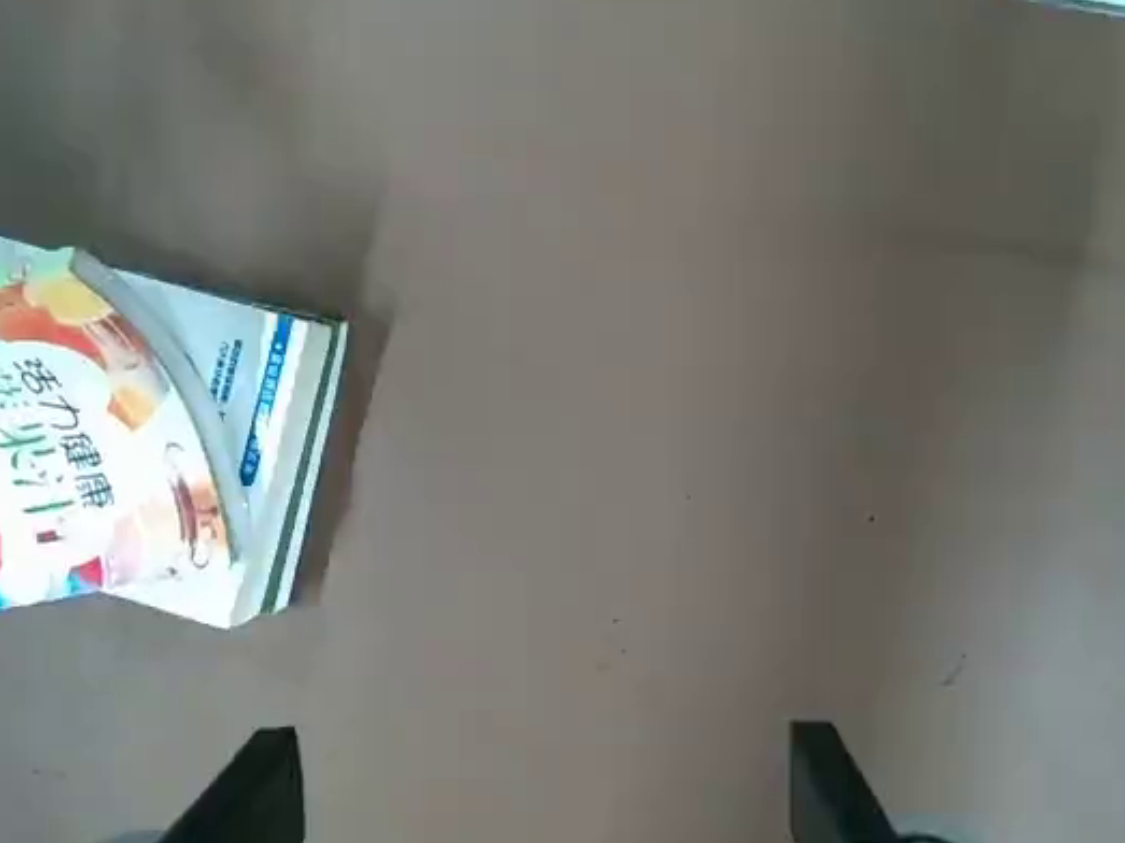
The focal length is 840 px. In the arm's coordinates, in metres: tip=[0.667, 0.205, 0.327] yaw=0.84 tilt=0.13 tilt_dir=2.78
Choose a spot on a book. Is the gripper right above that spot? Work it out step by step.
Book: at (119, 429)
Spot straight below the gripper: (613, 538)
Error right in the image ≈ -0.247 m
Error up in the image ≈ 0.063 m
Image right, in the arm's axes = (cos(yaw), sin(yaw)) = (cos(0.84), sin(0.84)) = (0.667, 0.745)
Image up, in the arm's axes = (-sin(yaw), cos(yaw)) = (-0.745, 0.667)
Move = error right × image right + error up × image up = -0.247 × (0.667, 0.745) + 0.063 × (-0.745, 0.667) = (-0.212, -0.142) m
Goal = tip + move = (0.667, 0.205) + (-0.212, -0.142) = (0.455, 0.063) m
Length of the move = √((-0.212)² + (-0.142)²) = 0.255 m
Lined up (within 0.02 m)? 0.255 ≥ 0.02, so no
